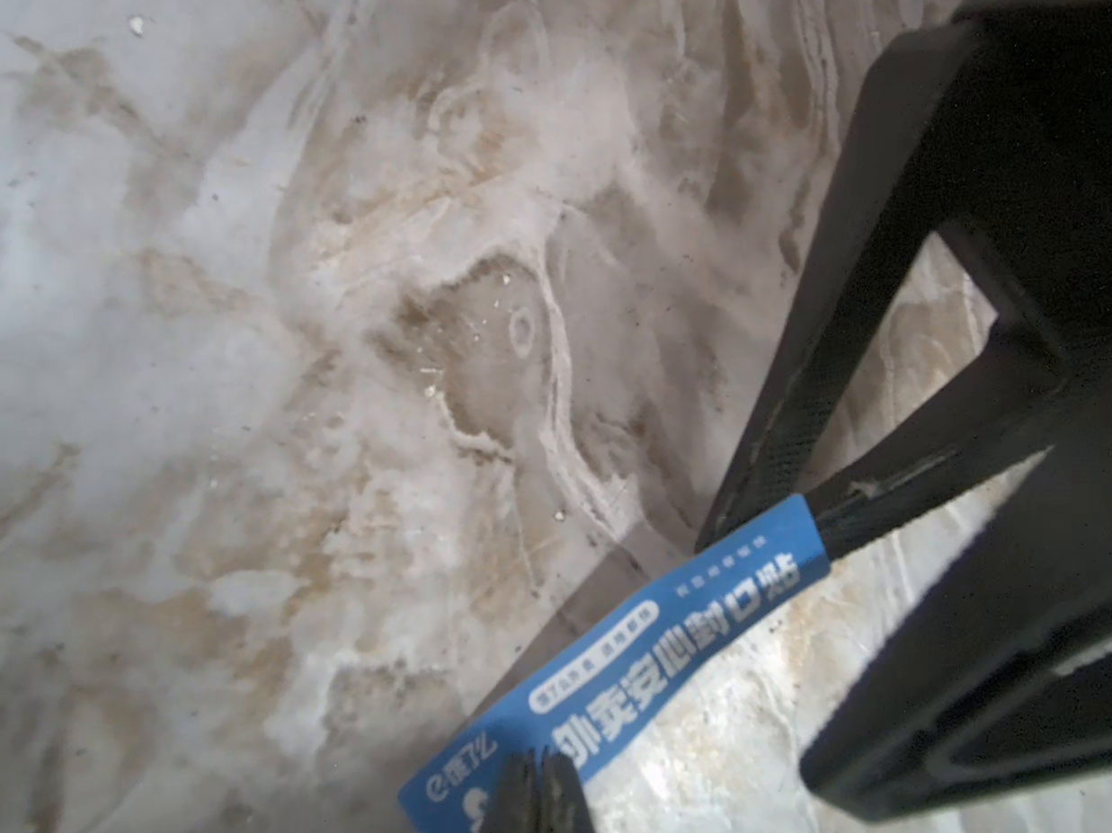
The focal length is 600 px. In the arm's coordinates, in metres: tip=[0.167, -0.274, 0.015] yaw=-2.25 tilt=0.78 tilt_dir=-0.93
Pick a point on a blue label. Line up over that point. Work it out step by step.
Blue label: pixel (633, 683)
Going straight down, the gripper lands at: (533, 772)
Offset right in the image ≈ 0.014 m
Offset up in the image ≈ 0.013 m
Image right, in the arm's axes = (cos(yaw), sin(yaw)) = (cos(-2.25), sin(-2.25)) = (-0.628, -0.778)
Image up, in the arm's axes = (-sin(yaw), cos(yaw)) = (0.778, -0.628)
Move = offset right * image right + offset up * image up = 0.014 * (-0.628, -0.778) + 0.013 * (0.778, -0.628) = (0.001, -0.019) m
Target = tip + move = (0.167, -0.274) + (0.001, -0.019) = (0.168, -0.293) m
Length of the move = sqrt(0.001^2 + (-0.019)^2) = 0.019 m
Lined up before moving (within 0.02 m)? 0.019 < 0.02, so yes
